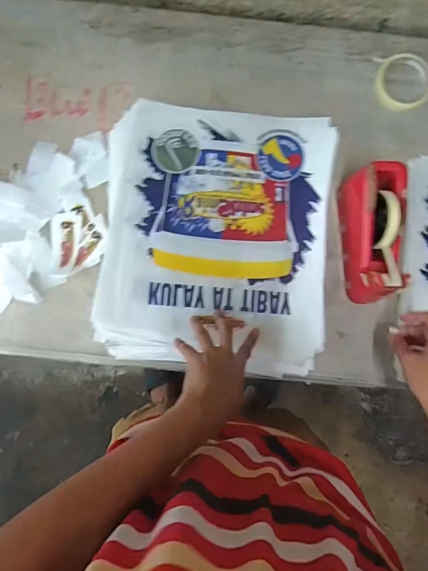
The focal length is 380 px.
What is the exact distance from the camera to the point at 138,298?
1.891 feet

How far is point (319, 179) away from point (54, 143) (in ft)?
1.47

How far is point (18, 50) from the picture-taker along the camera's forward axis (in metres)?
0.66

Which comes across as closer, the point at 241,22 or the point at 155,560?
the point at 155,560

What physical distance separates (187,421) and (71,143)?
50.6 cm

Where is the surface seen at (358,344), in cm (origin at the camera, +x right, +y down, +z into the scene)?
(24.0, 9.9, 62.5)

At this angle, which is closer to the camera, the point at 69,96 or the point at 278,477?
the point at 278,477

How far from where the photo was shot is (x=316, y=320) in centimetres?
57.9

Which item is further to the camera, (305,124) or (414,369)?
(305,124)

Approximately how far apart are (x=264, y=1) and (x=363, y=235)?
465 millimetres

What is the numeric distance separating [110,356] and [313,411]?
0.98 metres

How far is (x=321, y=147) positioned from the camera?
1.979 ft

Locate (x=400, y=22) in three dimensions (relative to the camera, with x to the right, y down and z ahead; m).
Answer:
(0.350, -0.494, 0.706)

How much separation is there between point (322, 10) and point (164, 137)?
15.41 inches

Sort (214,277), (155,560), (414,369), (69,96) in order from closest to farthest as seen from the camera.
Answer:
(155,560) → (414,369) → (214,277) → (69,96)

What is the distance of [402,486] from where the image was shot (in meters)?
1.30

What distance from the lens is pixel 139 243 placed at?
23.09 inches

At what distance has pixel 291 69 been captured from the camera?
0.66 m

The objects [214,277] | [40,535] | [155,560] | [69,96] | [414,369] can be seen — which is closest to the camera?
[155,560]

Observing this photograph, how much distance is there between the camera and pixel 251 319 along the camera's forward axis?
57.3 cm

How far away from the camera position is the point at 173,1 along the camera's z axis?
2.290ft

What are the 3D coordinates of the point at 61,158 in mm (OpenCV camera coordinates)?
(-259, -215, 637)

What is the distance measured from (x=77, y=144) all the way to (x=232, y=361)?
0.45 m
